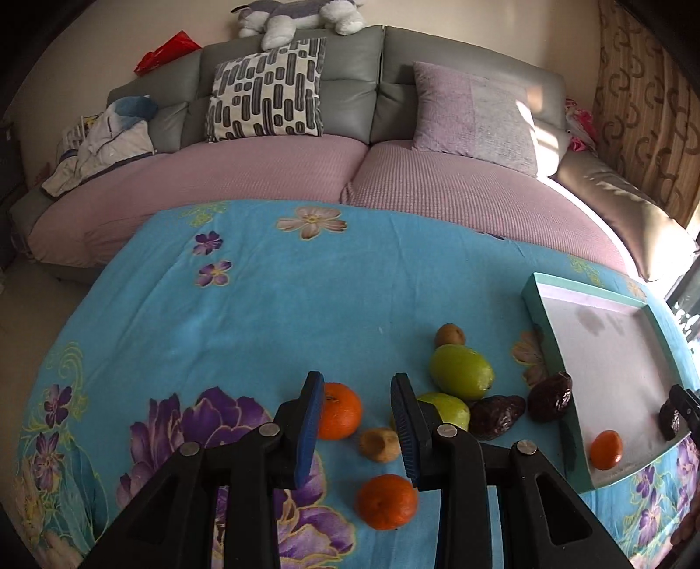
Query: Say the depth of point (x=499, y=480).
Result: Approximately 6.2 cm.
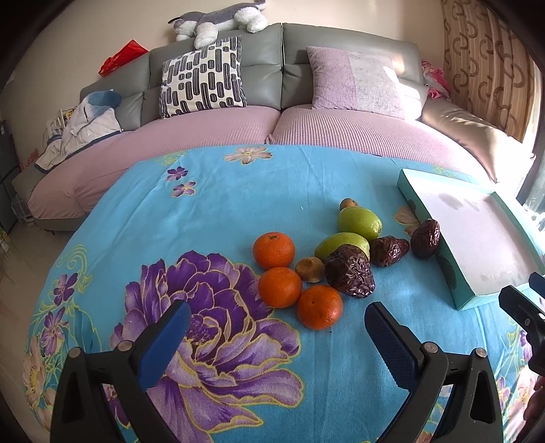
Query: Say the depth of point (x=367, y=374).
Result: Approximately 12.5 cm.
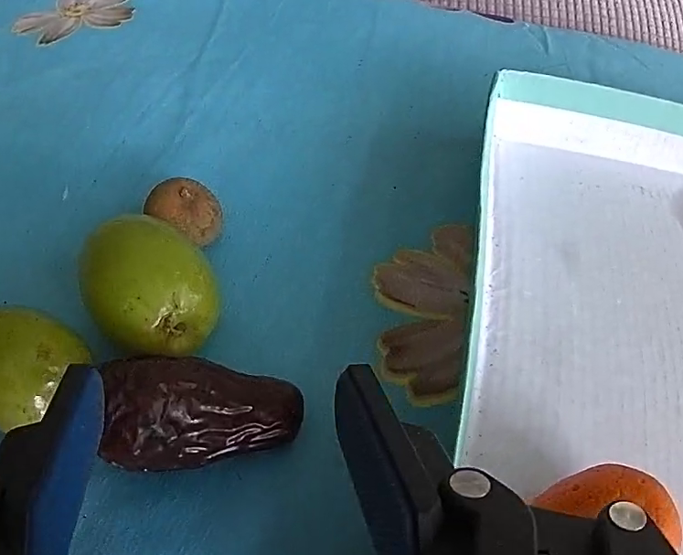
Query: Say the depth of point (x=66, y=384).
Result: Approximately 10.1 cm.
